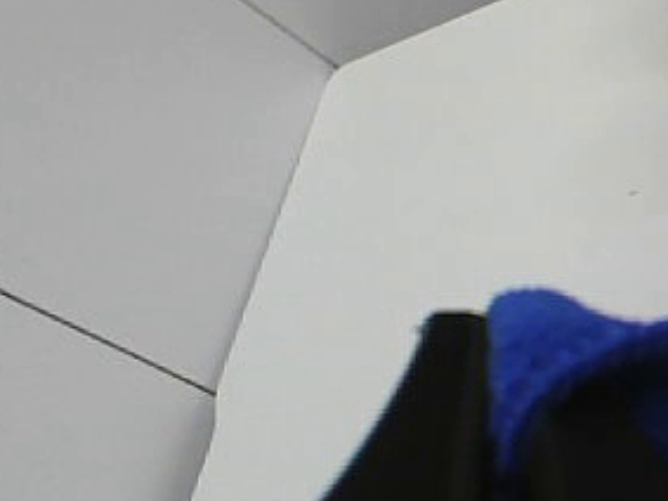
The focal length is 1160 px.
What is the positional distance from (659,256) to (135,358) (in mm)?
550

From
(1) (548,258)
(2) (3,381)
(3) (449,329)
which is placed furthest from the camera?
(2) (3,381)

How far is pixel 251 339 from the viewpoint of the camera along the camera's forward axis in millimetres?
1227

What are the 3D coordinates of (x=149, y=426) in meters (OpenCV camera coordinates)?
(-0.170, 0.162, 1.173)

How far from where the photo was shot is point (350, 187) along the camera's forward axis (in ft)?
3.992

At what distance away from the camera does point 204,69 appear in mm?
1274

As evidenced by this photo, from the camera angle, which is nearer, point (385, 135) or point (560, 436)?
point (560, 436)

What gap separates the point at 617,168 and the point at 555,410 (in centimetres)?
84.2

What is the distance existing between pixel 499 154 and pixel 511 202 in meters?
0.065

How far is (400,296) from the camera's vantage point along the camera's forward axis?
3.487ft

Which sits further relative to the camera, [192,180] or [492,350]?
[192,180]

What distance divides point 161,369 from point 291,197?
0.777ft

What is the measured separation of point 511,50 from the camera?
3.617 ft

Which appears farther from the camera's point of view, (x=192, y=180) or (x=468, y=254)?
(x=192, y=180)

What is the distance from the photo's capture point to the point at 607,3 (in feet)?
3.336

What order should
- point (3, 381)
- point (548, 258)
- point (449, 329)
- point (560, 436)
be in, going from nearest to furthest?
1. point (560, 436)
2. point (449, 329)
3. point (548, 258)
4. point (3, 381)

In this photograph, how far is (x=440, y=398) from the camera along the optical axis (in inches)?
3.87

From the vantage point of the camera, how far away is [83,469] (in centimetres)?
112.3

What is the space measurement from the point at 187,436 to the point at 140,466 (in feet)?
0.195

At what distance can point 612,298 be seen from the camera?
85.1 cm

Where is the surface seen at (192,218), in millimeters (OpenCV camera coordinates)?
(-144, -34, 1239)

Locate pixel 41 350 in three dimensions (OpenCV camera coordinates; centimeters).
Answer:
(-25.8, 8.6, 111.9)

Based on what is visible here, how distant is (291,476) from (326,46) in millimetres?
550
